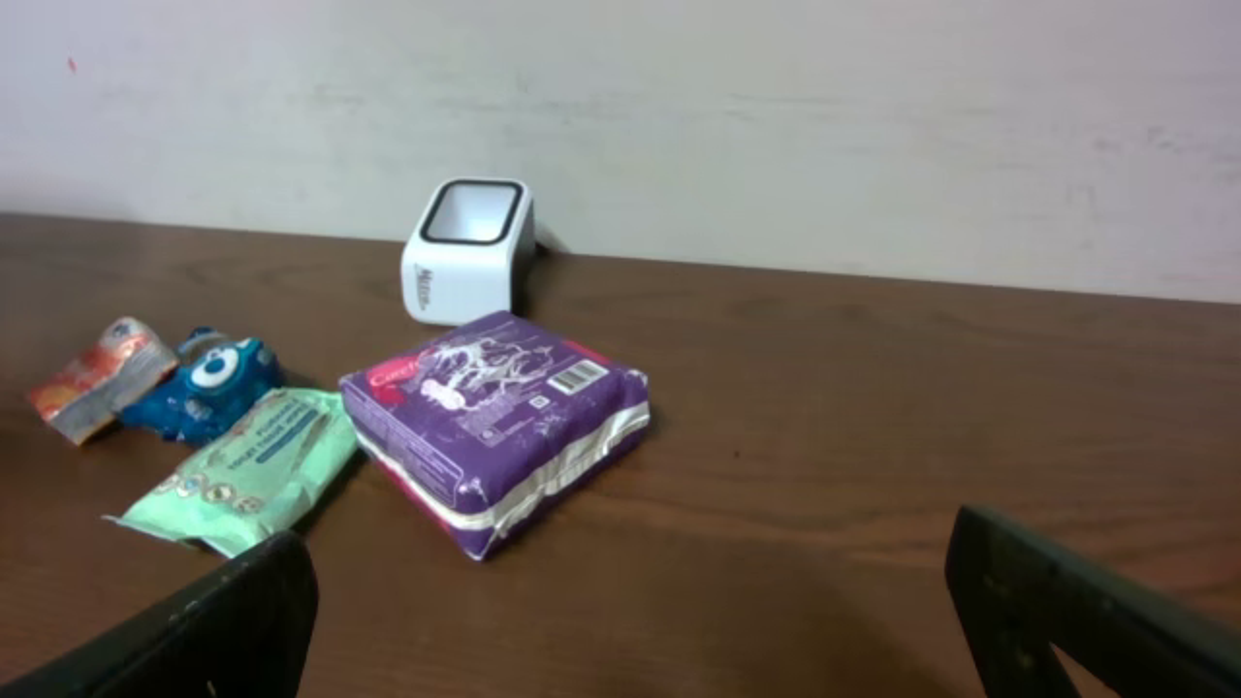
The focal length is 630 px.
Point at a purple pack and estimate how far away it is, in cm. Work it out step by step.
Position in the image: (497, 413)
Edges: (395, 480), (577, 345)
Apparent size = √((577 - 395)² + (480 - 345)²) = 227 px
Actual size ≈ 12.0 cm
Distance = focal length · actual size / apparent size = 630 · 12.0 / 227 = 33.3 cm
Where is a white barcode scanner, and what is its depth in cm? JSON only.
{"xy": [468, 258], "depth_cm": 46.8}
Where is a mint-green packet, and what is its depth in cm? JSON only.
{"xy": [243, 487], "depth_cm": 30.7}
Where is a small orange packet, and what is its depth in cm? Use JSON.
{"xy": [123, 367], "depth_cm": 37.6}
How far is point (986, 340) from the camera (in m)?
0.486
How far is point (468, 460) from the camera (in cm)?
28.7
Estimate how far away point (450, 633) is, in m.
0.271
